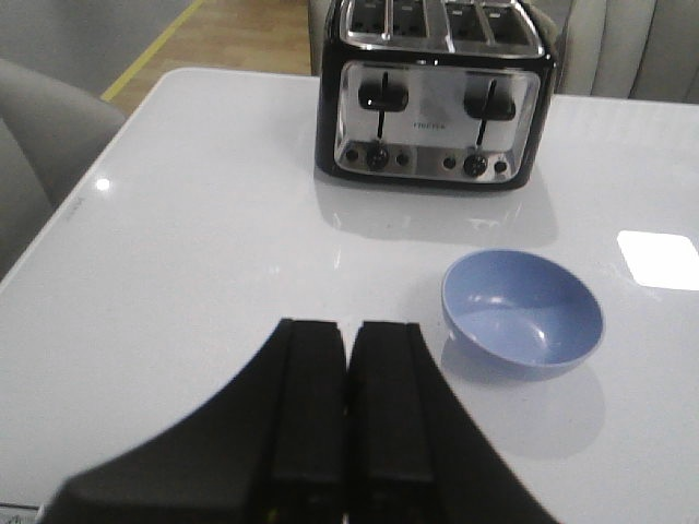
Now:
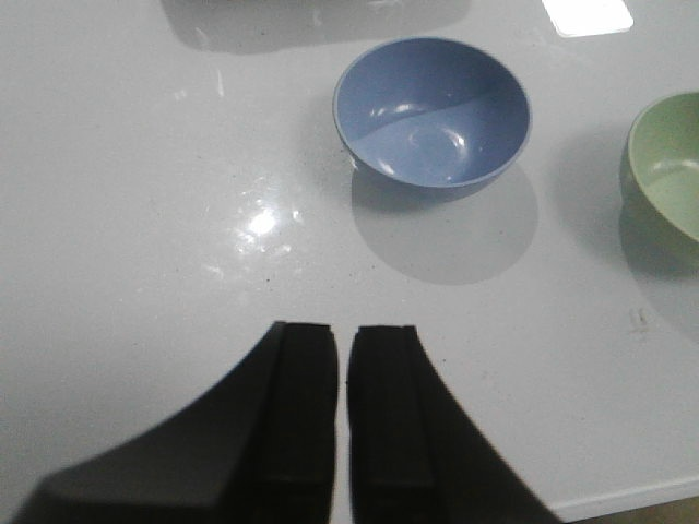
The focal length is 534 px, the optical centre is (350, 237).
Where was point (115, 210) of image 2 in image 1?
[252, 331]
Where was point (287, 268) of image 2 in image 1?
hidden
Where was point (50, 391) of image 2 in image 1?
hidden
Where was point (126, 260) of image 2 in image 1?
hidden
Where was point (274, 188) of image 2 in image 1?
hidden
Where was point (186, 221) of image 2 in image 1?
hidden
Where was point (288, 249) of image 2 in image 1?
hidden
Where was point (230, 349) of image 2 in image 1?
hidden
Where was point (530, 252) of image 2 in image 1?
[597, 445]
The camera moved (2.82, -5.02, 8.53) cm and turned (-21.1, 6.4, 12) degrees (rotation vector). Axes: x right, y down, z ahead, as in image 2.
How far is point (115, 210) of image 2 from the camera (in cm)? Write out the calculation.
Match in image 1: (252, 331)
Lens distortion: small
Corrected for the turn = (252, 331) rotated by (21.1, -6.4, -12) degrees = (191, 159)
Shift in x = 191 − 115 = 76 px
Pixels from centre = 191 − 350 = -159 px
Depth = (focal length × move right − pixels from centre × move ahead) ÷ shift = (534 × 2.82 − (-159) × 8.53) ÷ 76 = (1505.88 − (-1356.27)) ÷ 76 = 2862.15 ÷ 76 = 37.7 cm
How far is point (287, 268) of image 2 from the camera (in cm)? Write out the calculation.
Match in image 1: hidden, so can't triangulate
Depth ≈ 36.6 cm
